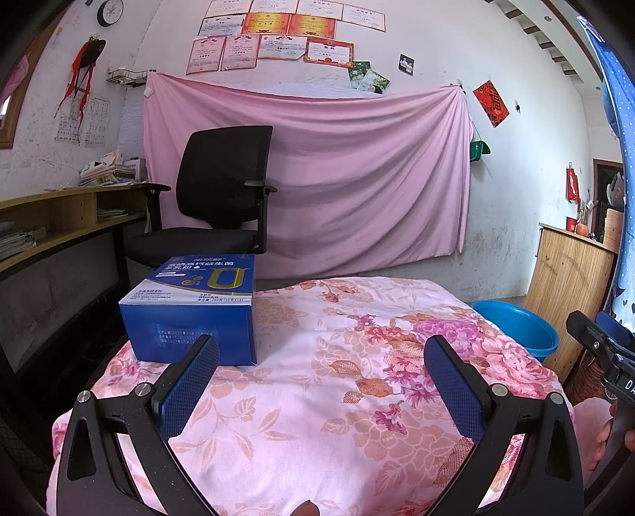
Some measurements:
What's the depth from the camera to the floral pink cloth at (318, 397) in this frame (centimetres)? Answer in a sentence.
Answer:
The camera is separated from the floral pink cloth at (318, 397) by 19.0 cm.
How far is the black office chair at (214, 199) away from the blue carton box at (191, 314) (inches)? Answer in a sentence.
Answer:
Measured in 3D, the distance from the black office chair at (214, 199) to the blue carton box at (191, 314) is 35.3 in.
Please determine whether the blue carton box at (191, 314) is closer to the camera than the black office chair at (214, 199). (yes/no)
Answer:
Yes
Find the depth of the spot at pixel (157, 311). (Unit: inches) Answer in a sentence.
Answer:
The spot at pixel (157, 311) lies at roughly 7.5 in from the camera.
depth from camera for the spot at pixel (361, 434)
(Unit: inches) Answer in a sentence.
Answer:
Measured from the camera, the spot at pixel (361, 434) is 6.0 in away.
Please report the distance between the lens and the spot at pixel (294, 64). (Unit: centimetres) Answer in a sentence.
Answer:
Measured from the camera, the spot at pixel (294, 64) is 96.1 cm away.
